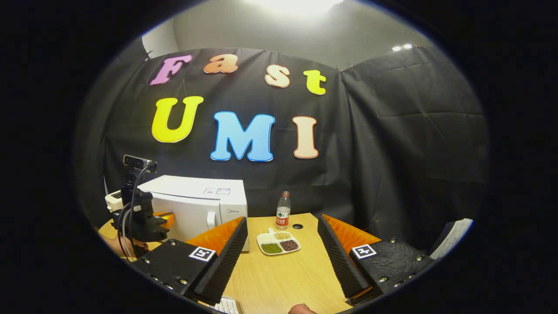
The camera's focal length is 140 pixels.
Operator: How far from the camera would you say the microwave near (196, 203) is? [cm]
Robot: about 33.2 cm
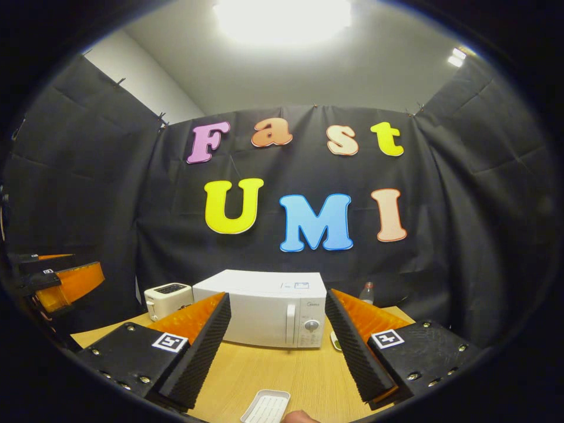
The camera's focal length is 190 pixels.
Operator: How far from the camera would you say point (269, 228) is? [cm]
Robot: about 88.6 cm
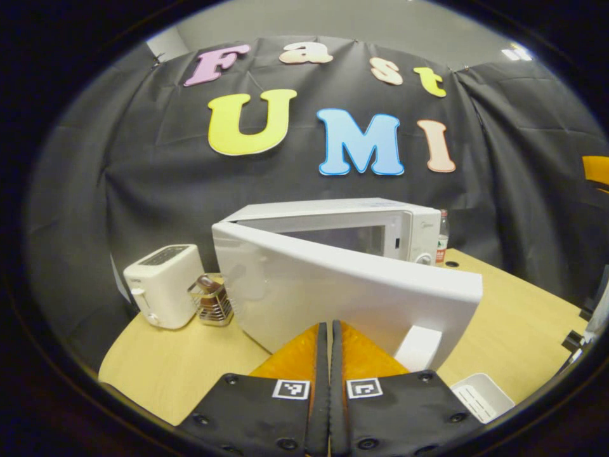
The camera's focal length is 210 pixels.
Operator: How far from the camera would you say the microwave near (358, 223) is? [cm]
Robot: about 35.7 cm
